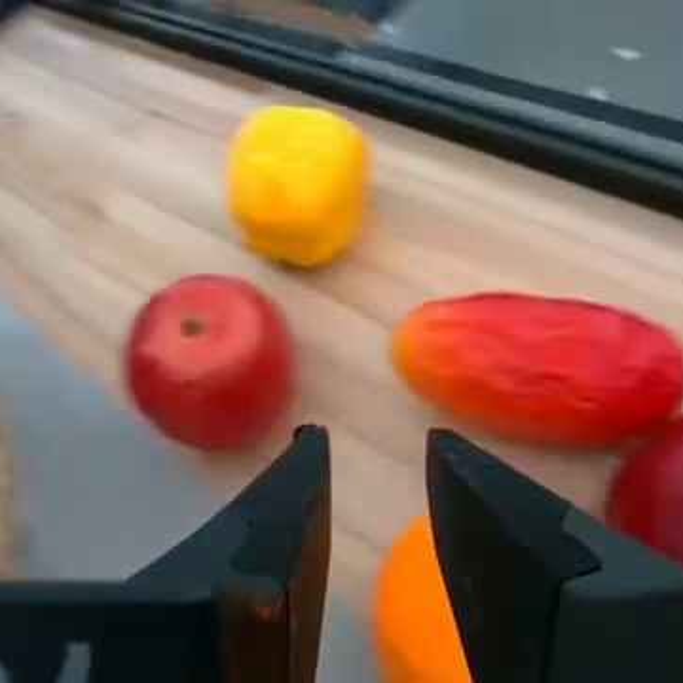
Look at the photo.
(1) Would at least one of these be false in the camera view: 'the orange-red pepper seen at [541, 367] is left of the gripper', 'the gripper is right of the orange-red pepper seen at [541, 367]'?
(1) yes
(2) no
Solution: 1
(2) In a horizontally flipped copy of this image, which side of the red apple would the orange-red pepper seen at [541, 367] be on, right or left?
(1) left
(2) right
Solution: 1
(3) If a vertical line through the gripper splits the frame and I delete the piece holding the red apple, is it the right or left piece that gets deleted?
(1) left
(2) right
Solution: 1
